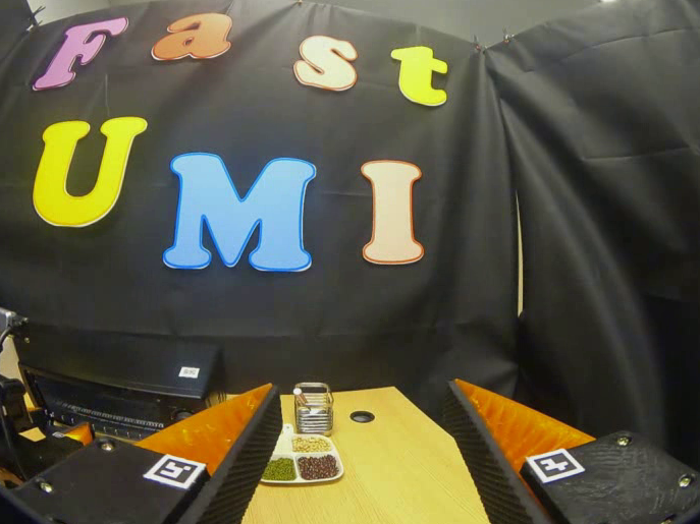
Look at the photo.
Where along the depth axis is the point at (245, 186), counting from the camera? about 27.0 inches
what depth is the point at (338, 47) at about 30.2 inches
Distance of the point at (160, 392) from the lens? about 14.3 inches
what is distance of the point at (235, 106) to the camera about 26.5 inches
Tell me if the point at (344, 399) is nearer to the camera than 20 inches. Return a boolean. false
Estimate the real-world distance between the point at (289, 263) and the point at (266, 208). about 5.9 inches
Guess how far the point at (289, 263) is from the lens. about 28.1 inches
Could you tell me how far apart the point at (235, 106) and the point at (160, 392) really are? about 27.8 inches
